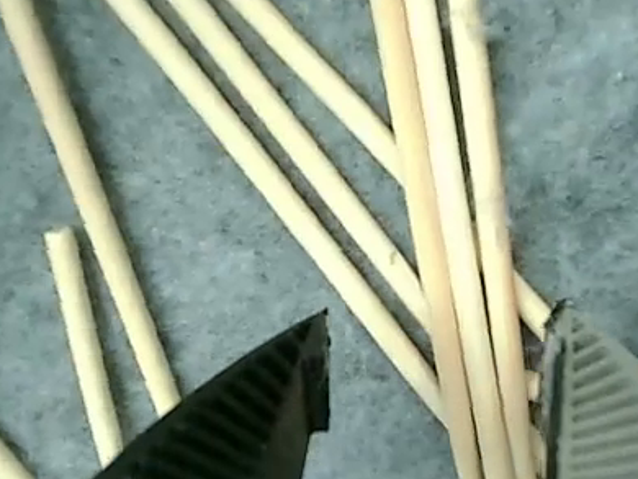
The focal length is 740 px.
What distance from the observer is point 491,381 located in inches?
5.91

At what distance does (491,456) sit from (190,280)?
7.4 cm

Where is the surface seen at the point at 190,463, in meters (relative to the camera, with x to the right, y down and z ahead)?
(-0.016, 0.029, 0.097)

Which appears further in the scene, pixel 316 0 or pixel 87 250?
pixel 87 250

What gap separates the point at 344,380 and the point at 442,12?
8.1cm

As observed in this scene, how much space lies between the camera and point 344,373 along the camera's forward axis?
0.163m

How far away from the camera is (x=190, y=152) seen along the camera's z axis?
0.148 meters

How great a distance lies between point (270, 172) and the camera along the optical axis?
14.4 cm

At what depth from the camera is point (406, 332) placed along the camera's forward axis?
6.13 inches

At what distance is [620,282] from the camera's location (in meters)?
0.146

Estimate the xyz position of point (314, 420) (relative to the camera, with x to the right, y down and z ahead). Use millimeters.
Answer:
(-1, 31, 126)

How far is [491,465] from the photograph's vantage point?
15.6cm

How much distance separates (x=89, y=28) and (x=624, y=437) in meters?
0.115

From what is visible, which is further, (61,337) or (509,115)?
(61,337)

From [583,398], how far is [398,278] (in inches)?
2.09

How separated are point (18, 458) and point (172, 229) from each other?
7.3 centimetres

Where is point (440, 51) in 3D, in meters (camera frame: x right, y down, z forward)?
(0.022, -0.034, 0.132)

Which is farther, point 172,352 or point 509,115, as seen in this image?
point 172,352

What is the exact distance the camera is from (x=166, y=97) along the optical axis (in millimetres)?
144

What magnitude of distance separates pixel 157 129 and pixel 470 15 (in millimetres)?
64

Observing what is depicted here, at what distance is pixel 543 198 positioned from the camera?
5.55 inches
